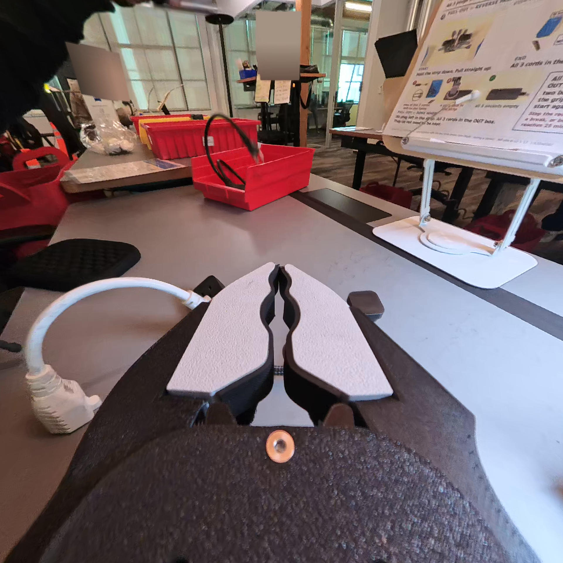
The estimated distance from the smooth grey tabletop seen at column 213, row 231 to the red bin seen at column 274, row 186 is twenty-two centimetres.
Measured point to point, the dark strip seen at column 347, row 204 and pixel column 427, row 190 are twenty centimetres apart.
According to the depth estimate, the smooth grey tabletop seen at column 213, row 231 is fifty centimetres from the camera.
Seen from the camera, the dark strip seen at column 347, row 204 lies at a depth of sixty-one centimetres.
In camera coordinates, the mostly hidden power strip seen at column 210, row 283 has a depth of thirty centimetres.
